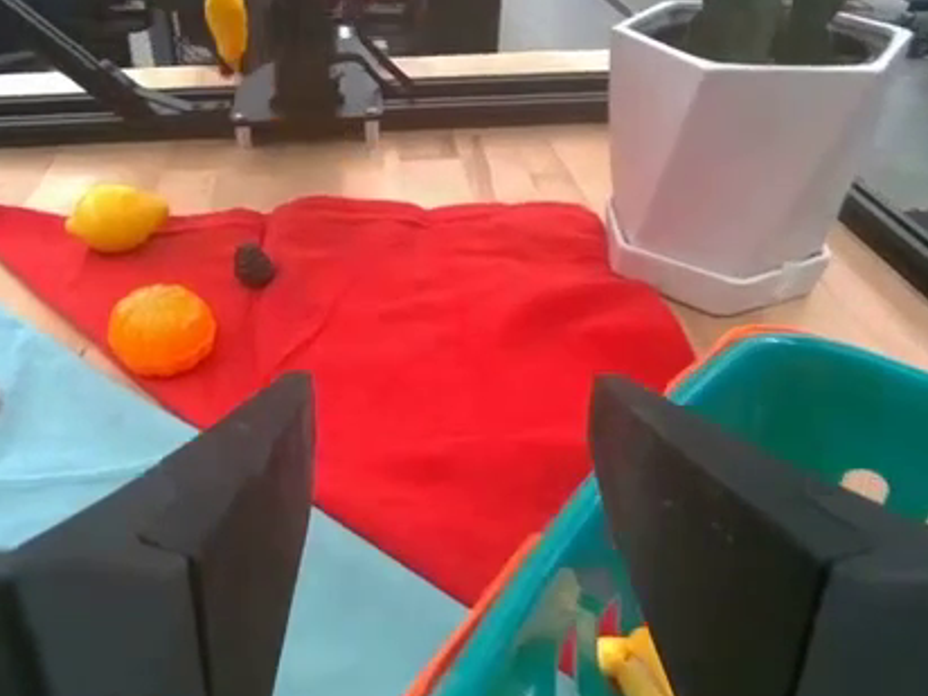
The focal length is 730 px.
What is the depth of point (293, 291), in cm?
42.8
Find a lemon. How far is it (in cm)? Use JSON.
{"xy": [118, 217], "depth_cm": 45.7}
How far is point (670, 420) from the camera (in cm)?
9.0
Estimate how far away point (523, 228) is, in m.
0.479
